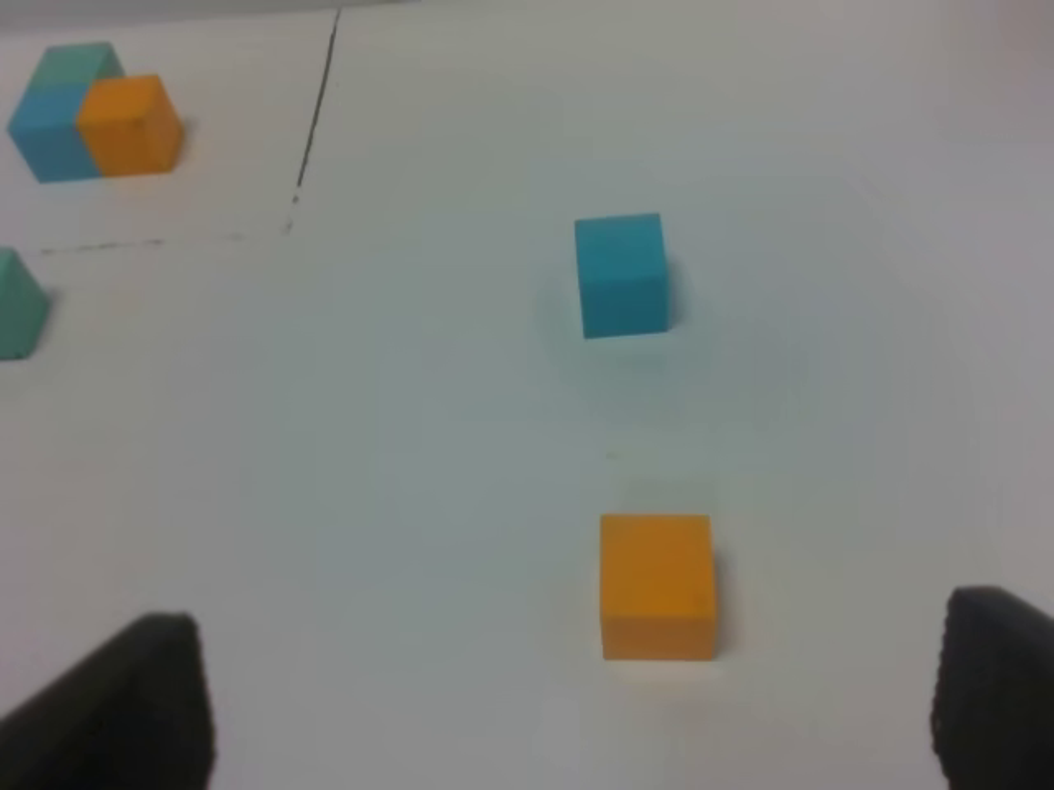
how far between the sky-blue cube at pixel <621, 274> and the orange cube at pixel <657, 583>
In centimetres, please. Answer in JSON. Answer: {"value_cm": 15}
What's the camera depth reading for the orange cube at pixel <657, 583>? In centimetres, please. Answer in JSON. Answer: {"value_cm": 35}
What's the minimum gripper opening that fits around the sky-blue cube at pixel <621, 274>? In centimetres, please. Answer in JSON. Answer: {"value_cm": 4}
